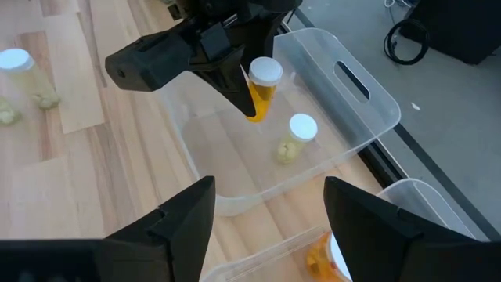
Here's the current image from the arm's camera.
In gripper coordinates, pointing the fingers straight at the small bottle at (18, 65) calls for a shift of 8.7 inches to the left and 1.6 inches up.
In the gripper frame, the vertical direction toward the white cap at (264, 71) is up.
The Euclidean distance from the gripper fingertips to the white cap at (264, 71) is 4.8 inches.
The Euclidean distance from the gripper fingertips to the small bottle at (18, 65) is 10.4 inches.
